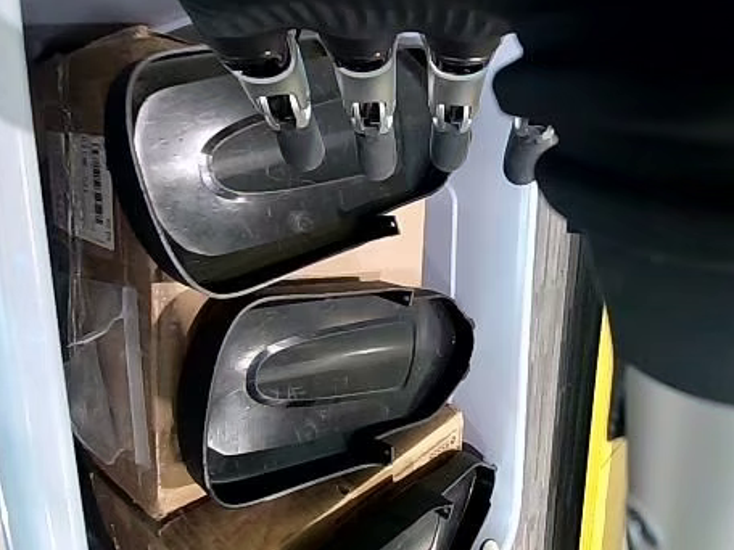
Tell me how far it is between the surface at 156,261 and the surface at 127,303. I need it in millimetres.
about 50 mm
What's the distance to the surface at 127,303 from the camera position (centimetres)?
about 29.9 cm
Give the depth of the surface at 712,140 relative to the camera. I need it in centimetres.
about 4.5 cm
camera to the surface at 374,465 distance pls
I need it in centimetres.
about 36.5 cm
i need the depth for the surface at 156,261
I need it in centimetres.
about 26.6 cm
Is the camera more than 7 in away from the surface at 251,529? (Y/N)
Y
